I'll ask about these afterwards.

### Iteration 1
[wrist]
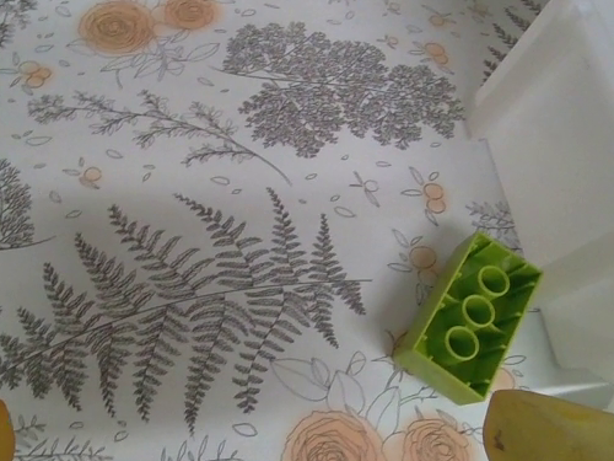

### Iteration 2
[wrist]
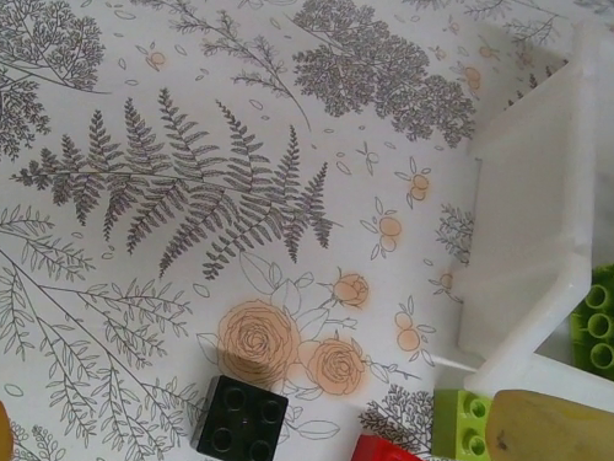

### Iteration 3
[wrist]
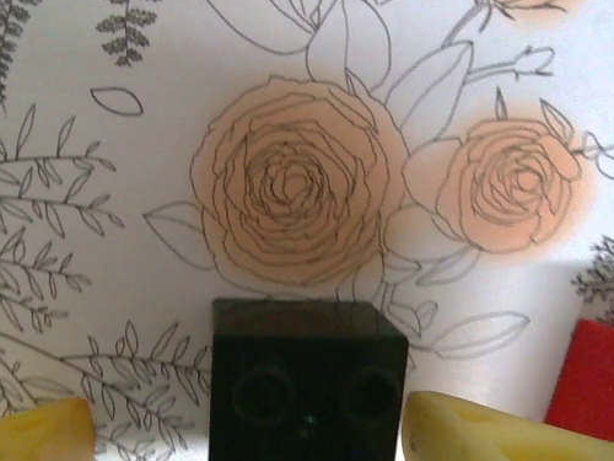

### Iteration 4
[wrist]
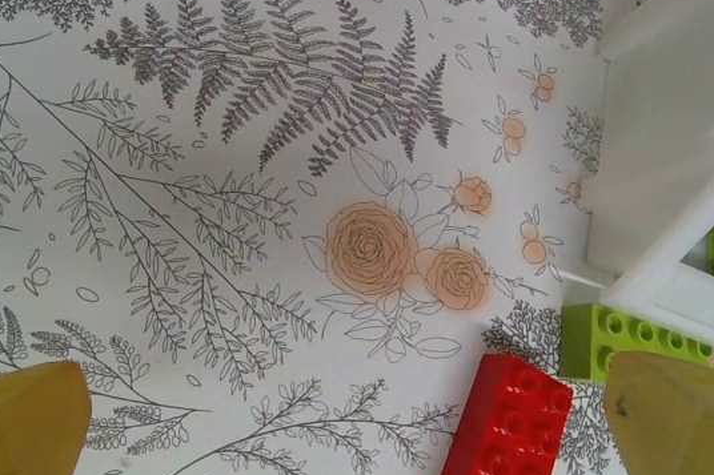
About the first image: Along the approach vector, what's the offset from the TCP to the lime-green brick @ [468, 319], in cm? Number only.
8.4

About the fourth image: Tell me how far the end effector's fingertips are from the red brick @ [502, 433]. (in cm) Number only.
12.3

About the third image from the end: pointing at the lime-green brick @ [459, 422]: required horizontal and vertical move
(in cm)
10.0 right, then 9.7 down

